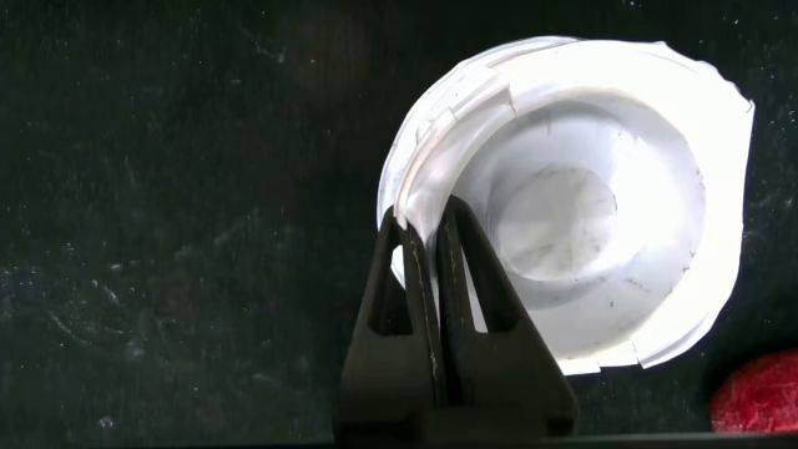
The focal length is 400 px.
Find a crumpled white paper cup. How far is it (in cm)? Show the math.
Pixel: (586, 213)
Endpoints: (452, 71), (730, 292)
Span in the image = sqrt((730 - 452)^2 + (292 - 71)^2) = 355 px
True span ≈ 10.6 cm
Distance = focal length * true span / span in the image = 400 * 10.6 / 355 = 11.9 cm
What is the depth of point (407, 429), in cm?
6.1
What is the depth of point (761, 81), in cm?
12.0
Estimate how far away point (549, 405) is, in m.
0.06
